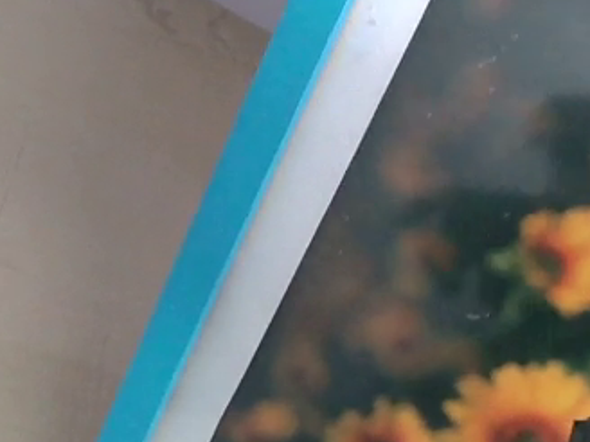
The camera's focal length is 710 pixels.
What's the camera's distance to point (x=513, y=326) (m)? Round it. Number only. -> 0.23
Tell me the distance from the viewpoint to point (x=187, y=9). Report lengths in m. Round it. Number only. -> 0.58
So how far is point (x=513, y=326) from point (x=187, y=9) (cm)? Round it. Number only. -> 43
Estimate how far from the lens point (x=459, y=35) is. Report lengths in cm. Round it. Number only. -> 23
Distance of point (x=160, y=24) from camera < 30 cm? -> No
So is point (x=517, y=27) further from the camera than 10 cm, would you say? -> Yes
